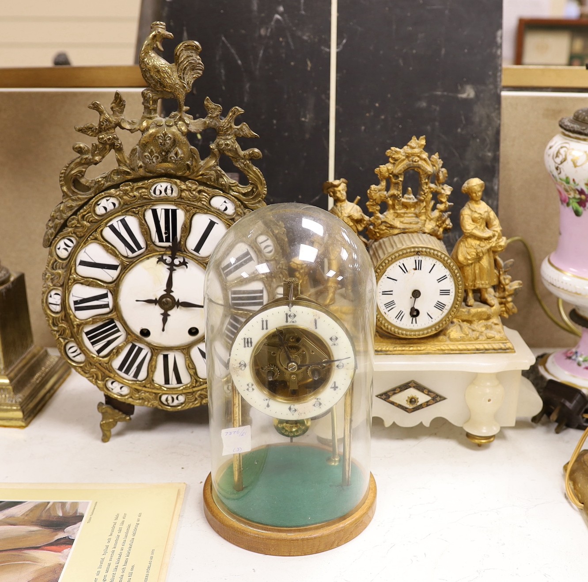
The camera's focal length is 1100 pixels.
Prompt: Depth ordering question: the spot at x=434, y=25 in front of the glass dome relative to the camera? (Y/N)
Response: N

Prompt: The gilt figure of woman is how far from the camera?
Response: The picture puts the gilt figure of woman at a depth of 1086 mm.

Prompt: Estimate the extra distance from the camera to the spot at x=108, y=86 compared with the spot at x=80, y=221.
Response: Taking the spot at x=80, y=221 as the reference, the spot at x=108, y=86 is farther away by 162 mm.

